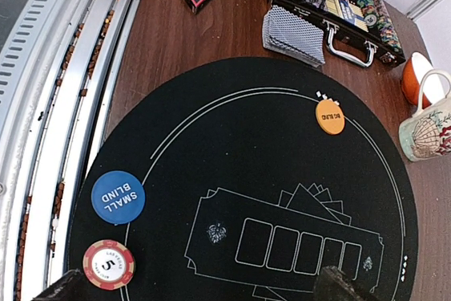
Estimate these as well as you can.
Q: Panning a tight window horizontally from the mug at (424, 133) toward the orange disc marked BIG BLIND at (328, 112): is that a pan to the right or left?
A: left
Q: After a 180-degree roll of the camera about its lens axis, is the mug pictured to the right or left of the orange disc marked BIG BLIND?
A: left
